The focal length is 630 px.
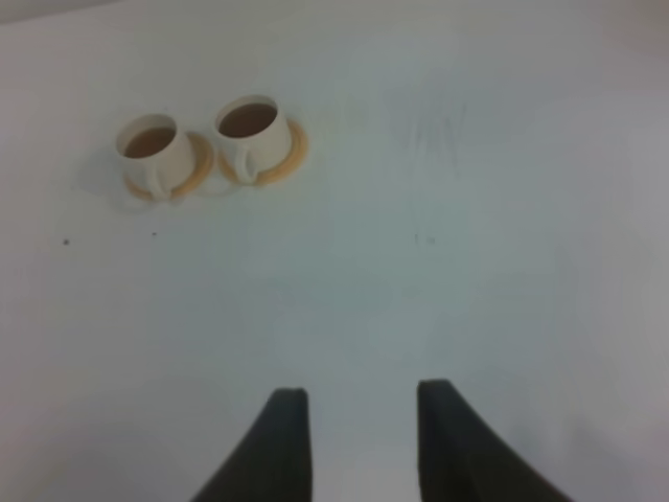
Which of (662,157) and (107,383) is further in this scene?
(662,157)

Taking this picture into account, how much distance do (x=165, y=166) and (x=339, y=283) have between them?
172 mm

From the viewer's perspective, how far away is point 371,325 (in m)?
0.403

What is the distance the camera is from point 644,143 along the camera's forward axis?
1.538ft

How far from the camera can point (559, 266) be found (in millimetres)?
411

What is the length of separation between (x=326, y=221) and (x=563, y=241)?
6.51 inches

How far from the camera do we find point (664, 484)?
0.319 meters

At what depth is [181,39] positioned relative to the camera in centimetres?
65.8

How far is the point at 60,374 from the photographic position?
0.415 metres

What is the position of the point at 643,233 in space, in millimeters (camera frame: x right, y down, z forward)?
(204, -14, 418)

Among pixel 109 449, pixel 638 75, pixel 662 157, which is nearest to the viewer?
pixel 109 449

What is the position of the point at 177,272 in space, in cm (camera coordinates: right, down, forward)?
(-11.2, 1.3, 45.7)

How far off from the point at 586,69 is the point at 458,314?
0.882ft

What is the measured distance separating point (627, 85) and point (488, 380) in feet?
0.963

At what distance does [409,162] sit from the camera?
0.492 meters

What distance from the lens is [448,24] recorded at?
23.76 inches

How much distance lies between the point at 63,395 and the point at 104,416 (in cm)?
3.5

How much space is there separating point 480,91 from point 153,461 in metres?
0.382

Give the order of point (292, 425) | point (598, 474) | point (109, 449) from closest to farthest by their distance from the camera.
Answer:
1. point (292, 425)
2. point (598, 474)
3. point (109, 449)

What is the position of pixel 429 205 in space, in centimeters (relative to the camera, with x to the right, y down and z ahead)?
(7.1, -3.6, 46.1)

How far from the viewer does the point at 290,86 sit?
0.579 meters

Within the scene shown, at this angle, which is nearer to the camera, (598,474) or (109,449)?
(598,474)
